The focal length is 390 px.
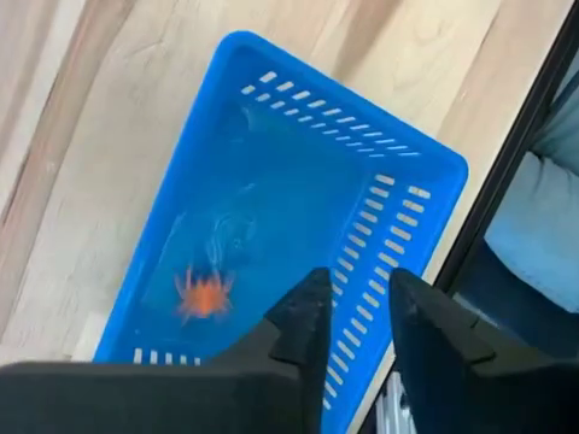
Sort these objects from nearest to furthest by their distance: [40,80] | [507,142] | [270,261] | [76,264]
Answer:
1. [40,80]
2. [76,264]
3. [270,261]
4. [507,142]

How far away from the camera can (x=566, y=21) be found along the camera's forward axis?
0.230 metres

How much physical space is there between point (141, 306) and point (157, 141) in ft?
0.259

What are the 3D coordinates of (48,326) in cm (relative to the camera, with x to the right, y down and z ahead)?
(-10.8, 4.9, 18.5)

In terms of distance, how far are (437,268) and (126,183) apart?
190 mm

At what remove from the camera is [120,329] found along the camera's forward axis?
139 millimetres

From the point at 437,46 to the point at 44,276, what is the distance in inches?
8.79

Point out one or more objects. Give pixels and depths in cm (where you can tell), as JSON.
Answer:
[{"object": "orange spider", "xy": [202, 293], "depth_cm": 20.2}, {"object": "blue basket", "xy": [416, 205]}]

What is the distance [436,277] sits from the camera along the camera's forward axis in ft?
0.829

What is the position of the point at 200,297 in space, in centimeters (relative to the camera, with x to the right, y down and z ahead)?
(-4.4, 4.1, 20.2)

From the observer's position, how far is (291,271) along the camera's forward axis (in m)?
0.215

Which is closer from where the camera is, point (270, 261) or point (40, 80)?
point (40, 80)

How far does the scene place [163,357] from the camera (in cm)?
20.5

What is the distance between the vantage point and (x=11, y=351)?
0.184 m

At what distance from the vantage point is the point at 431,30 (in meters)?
0.203

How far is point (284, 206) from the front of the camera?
20.3 centimetres

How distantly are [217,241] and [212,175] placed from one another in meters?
0.033

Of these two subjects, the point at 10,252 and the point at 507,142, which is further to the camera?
the point at 507,142
